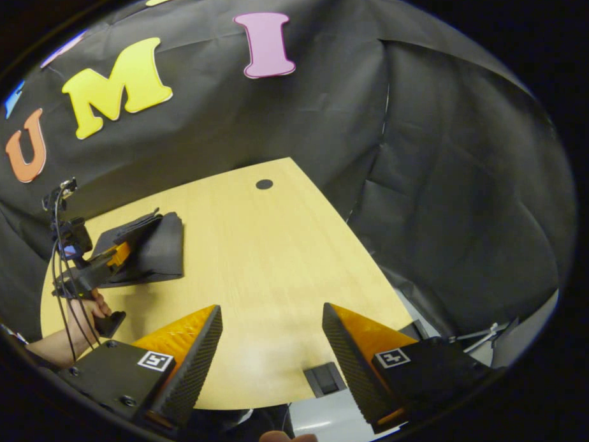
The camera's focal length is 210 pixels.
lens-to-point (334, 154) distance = 30.4 in.
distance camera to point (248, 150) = 26.5 in.
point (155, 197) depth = 25.4 in.
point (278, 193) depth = 24.1 in.
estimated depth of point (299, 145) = 28.3 in.
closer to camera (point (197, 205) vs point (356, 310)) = Point (356, 310).
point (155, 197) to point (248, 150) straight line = 16.3 in.
